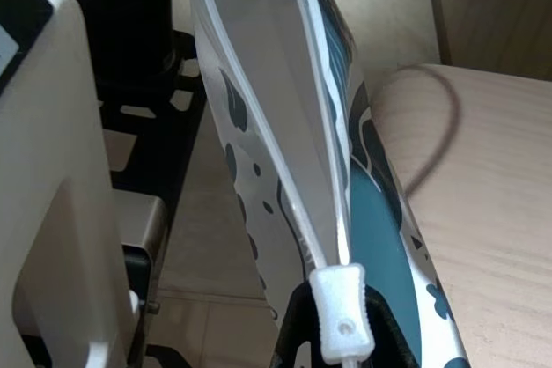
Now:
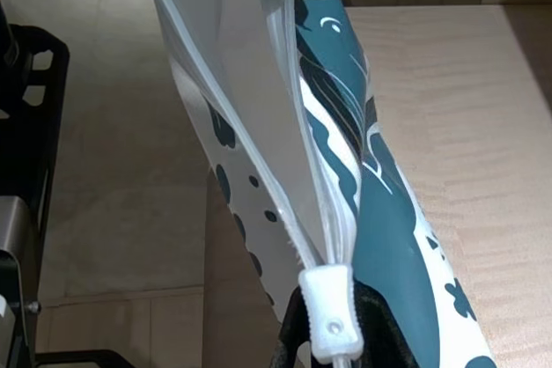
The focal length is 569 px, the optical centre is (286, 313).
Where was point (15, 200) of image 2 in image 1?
[156, 200]
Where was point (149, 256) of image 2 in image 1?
[217, 261]
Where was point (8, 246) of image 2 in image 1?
[145, 243]
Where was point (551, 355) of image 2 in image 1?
out of view
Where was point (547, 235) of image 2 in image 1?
out of view
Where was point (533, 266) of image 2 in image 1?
out of view
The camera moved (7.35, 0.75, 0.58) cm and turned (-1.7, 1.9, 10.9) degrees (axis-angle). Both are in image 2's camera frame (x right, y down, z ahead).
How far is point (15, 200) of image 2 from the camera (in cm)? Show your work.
In image 1: (156, 200)
Lens distortion: small
With the camera's turn undone = (156, 200) rotated by (1.7, -1.9, -10.9) degrees = (114, 210)
Shift in x = 114 - 15 = 99 px
Pixels from centre = 114 - 286 = -172 px
Depth = (focal length * move right - pixels from centre * move ahead) / shift = (569 * 7.35 - (-172) * 0.58) / 99 = (4182.15 - (-99.76)) / 99 = 4281.91 / 99 = 43.3 cm
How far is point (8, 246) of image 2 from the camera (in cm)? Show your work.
In image 1: (145, 243)
Lens distortion: small
With the camera's turn undone = (145, 243) rotated by (1.7, -1.9, -10.9) degrees = (112, 255)
Shift in x = 112 - 8 = 104 px
Pixels from centre = 112 - 286 = -174 px
Depth = (focal length * move right - pixels from centre * move ahead) / shift = (569 * 7.35 - (-174) * 0.58) / 104 = (4182.15 - (-100.92)) / 104 = 4283.07 / 104 = 41.2 cm
